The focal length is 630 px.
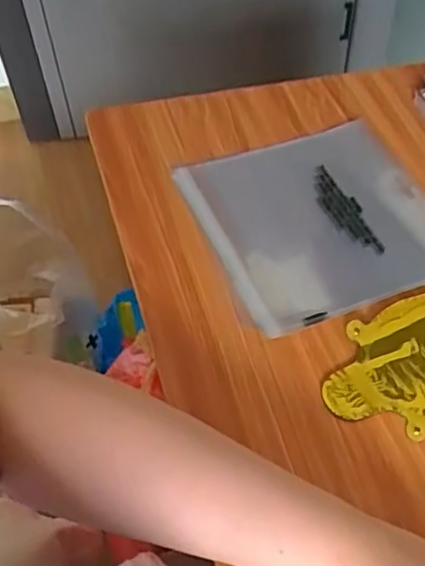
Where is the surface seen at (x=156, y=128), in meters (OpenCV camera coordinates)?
(-0.050, -0.143, 0.646)

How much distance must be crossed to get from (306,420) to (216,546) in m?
0.122

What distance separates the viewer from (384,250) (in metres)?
0.530

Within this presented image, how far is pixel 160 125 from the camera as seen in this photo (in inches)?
25.35

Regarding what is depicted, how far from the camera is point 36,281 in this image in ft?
4.676

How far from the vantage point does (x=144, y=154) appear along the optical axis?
2.150ft

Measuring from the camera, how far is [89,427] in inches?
13.82

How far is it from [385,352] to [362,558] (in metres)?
0.176

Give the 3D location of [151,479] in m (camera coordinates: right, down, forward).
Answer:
(-0.033, 0.108, 0.340)

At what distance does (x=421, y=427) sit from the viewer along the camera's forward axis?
42.3 cm

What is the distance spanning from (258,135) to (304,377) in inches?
11.46

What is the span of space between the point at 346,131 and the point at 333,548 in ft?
1.363

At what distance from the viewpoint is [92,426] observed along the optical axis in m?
0.351

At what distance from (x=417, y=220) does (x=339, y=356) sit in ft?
0.523

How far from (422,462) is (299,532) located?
126 millimetres

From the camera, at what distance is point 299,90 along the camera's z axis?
66.1 cm

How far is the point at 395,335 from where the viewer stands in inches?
18.26

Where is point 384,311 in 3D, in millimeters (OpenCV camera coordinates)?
(132, 23, 474)
